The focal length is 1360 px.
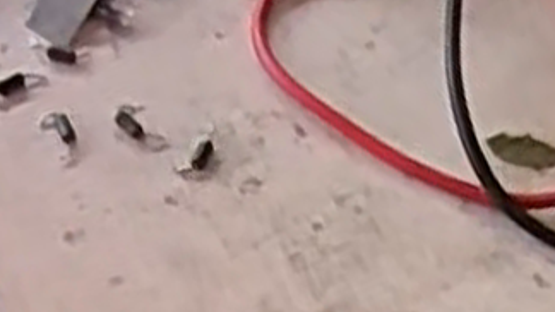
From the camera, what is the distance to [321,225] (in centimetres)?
28.3

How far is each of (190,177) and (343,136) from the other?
0.114 feet

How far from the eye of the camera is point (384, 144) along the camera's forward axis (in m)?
0.296

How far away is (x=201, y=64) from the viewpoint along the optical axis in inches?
12.14

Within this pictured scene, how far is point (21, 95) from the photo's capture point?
0.983ft

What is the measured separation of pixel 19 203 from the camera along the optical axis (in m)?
0.282

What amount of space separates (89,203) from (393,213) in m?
0.063

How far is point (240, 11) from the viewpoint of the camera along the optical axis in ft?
1.048

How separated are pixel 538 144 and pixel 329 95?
0.046m

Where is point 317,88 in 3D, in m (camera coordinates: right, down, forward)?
(0.009, -0.015, 0.307)

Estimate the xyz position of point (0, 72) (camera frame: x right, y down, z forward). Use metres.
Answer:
(-0.062, -0.019, 0.302)

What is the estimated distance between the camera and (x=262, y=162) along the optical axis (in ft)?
0.961

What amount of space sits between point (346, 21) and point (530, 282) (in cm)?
7.9

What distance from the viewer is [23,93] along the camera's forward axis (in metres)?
0.300

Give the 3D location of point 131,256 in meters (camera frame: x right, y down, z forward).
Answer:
(-0.030, 0.020, 0.276)

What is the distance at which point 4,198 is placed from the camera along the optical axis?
0.930 feet

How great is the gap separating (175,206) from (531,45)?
93 mm
